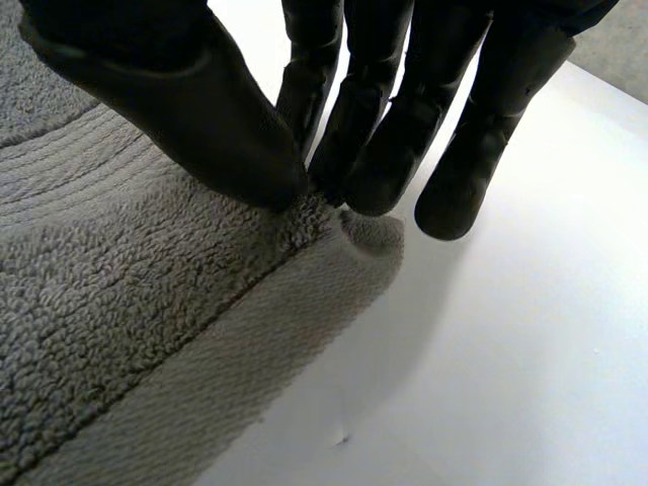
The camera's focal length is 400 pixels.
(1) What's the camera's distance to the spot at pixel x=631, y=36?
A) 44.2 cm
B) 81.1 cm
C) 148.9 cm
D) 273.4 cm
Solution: A
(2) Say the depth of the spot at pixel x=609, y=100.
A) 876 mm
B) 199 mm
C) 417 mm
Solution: C
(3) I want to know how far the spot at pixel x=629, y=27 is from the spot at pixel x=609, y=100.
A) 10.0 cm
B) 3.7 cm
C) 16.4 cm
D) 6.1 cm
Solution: A
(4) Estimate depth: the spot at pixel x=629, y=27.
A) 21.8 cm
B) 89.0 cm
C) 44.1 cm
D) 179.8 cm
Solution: C
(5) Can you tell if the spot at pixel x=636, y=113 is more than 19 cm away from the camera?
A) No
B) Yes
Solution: B
